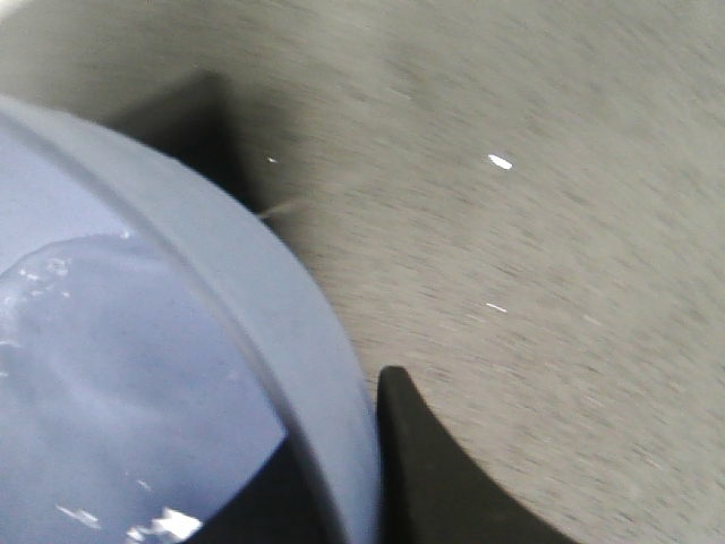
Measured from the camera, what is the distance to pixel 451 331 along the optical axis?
27.9 cm

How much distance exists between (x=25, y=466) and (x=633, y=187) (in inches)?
10.22

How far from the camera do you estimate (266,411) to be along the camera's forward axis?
6.28 inches

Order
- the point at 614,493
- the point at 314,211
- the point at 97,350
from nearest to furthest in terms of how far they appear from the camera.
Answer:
the point at 97,350 < the point at 614,493 < the point at 314,211

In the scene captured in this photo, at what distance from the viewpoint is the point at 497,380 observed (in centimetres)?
26.9

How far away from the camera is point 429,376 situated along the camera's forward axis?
11.03 inches

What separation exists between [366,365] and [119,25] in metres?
0.276

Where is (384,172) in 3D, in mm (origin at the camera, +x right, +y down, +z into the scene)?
(10, -48, 305)

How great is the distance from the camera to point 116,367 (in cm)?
16.4

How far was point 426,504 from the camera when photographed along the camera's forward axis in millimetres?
69

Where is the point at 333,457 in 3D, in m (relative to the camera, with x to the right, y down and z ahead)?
(-0.005, 0.028, 0.079)

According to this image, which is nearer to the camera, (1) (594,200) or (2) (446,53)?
(1) (594,200)

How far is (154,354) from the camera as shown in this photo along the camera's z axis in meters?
0.164

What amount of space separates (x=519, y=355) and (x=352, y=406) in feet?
0.616

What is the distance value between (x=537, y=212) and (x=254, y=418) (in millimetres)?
175

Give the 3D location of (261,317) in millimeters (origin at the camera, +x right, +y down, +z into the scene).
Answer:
(-16, 9, 82)

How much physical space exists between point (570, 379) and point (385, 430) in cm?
19.0

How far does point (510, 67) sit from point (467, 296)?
0.119 m

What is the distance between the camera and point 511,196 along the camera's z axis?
27.8cm

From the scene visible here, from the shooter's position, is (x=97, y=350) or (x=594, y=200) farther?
(x=594, y=200)

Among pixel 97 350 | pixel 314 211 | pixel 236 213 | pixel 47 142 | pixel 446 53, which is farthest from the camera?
pixel 314 211

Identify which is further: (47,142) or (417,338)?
(417,338)

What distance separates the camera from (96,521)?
0.526 ft
